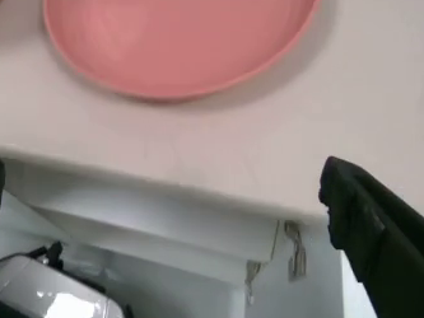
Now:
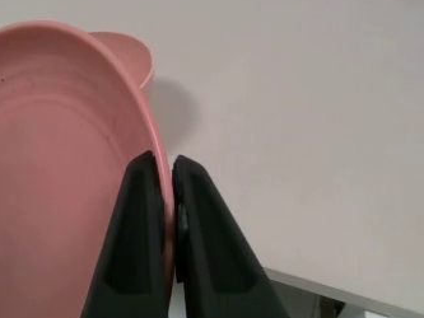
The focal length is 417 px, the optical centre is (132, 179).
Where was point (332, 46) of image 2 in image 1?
out of view
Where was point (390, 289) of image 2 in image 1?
hidden
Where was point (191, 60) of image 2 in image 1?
out of view
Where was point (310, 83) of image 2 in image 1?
out of view
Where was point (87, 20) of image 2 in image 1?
out of view
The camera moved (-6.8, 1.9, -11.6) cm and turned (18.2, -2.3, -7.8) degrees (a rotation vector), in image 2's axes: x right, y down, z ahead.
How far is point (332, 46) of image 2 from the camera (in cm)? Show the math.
In image 1: out of view, so can't triangulate
Depth by eye ≈ 49.3 cm
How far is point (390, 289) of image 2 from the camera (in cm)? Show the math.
In image 1: hidden, so can't triangulate
Depth by eye ≈ 28.9 cm
